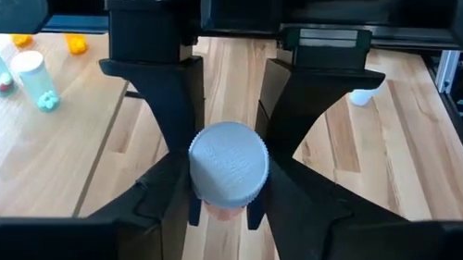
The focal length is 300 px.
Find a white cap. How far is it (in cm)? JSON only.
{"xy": [228, 164], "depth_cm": 9.1}
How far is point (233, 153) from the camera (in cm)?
9.2
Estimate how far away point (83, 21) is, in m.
0.103
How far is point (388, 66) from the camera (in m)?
0.598
